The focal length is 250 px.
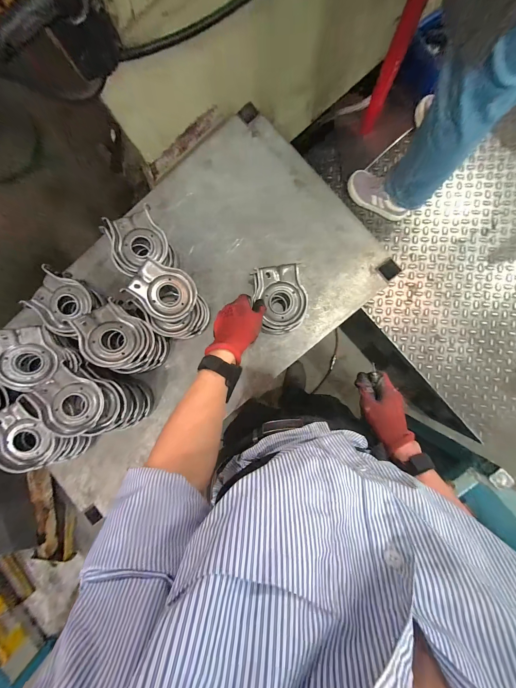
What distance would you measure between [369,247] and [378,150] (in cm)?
70.8

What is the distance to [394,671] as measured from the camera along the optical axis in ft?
0.39

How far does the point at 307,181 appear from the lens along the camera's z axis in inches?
20.79

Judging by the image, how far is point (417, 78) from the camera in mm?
848

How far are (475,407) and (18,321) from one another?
146.5 cm

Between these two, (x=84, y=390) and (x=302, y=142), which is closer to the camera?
(x=84, y=390)

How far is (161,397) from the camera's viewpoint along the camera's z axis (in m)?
0.56

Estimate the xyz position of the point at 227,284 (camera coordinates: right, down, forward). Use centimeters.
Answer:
(-6.7, -13.2, 56.0)

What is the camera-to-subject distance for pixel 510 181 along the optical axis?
91.6 centimetres

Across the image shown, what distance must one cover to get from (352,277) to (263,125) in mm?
384

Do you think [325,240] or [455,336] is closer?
[325,240]

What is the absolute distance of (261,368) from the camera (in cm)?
54.4

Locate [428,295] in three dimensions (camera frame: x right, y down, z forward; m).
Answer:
(0.638, -0.180, 0.941)

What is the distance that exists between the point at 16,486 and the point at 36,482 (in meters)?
0.27

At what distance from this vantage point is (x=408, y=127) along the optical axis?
0.93m

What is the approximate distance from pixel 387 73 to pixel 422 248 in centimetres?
54.0

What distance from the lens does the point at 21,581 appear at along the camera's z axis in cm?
121.7

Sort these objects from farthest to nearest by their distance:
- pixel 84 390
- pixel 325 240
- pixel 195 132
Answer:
pixel 195 132
pixel 325 240
pixel 84 390

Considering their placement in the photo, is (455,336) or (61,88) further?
(455,336)

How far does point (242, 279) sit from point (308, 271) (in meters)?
0.15

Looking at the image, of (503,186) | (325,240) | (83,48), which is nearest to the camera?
(83,48)

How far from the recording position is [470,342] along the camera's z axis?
36.70 inches

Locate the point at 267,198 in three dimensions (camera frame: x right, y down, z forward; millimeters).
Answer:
(20, -317, 548)
